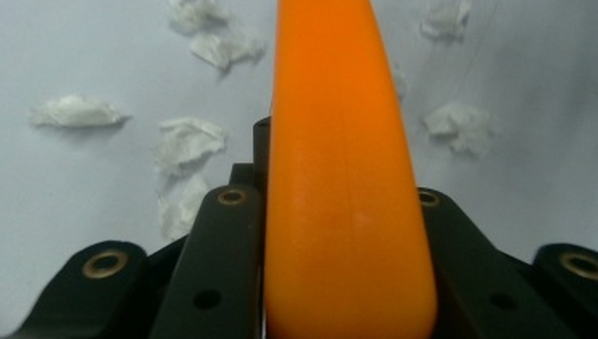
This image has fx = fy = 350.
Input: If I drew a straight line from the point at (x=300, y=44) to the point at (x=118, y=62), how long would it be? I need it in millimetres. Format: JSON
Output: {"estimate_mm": 202}
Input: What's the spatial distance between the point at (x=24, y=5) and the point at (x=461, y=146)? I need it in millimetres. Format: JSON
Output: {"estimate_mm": 333}
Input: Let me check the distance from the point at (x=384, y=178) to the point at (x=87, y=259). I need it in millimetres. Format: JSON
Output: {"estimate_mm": 61}
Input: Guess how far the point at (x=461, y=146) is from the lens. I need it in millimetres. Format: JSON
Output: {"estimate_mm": 223}
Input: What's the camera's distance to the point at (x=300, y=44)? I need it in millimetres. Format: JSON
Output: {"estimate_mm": 93}
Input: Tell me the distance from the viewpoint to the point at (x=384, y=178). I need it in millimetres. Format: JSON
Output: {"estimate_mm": 74}
